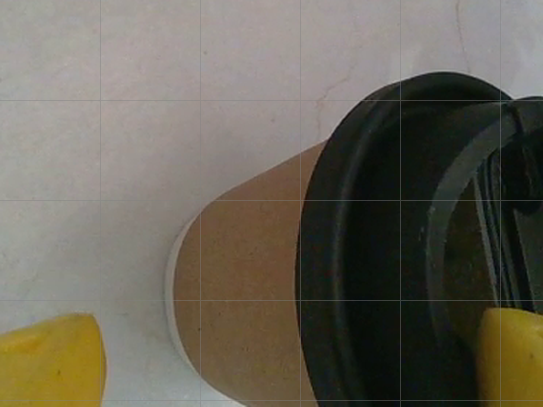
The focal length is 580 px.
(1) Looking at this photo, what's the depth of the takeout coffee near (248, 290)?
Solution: 12.3 cm.
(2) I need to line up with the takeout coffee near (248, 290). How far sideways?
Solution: 0.8 cm to the left.
